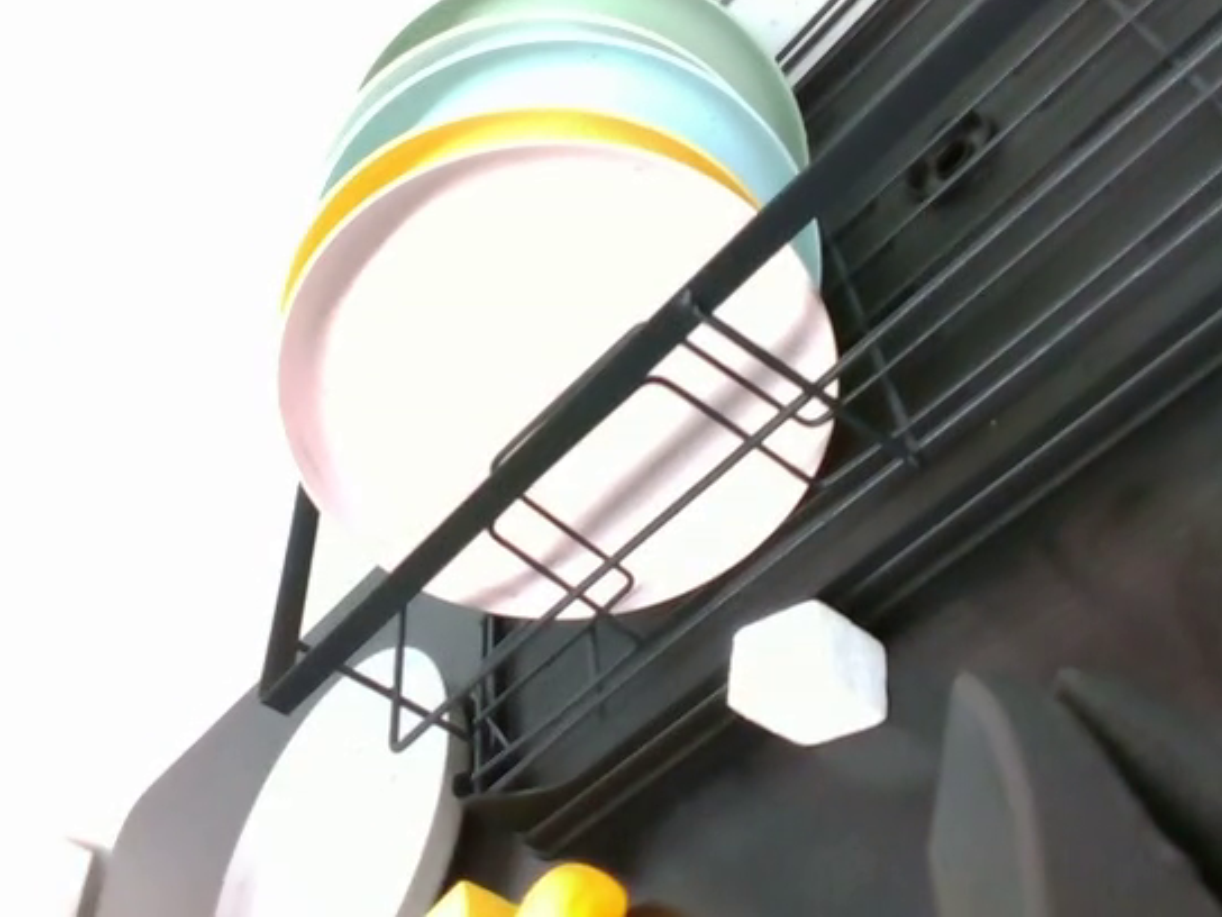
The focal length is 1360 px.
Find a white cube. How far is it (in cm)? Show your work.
Pixel: (812, 673)
Edges: (728, 673), (886, 673)
Size in pixels = 886 - 728 = 158 px
Actual size ≈ 4.9 cm
Distance = focal length · actual size / size in pixels = 1360 · 4.9 / 158 = 42.2 cm
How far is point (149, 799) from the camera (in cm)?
86.4
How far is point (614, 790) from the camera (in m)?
0.503
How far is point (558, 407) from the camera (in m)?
0.421
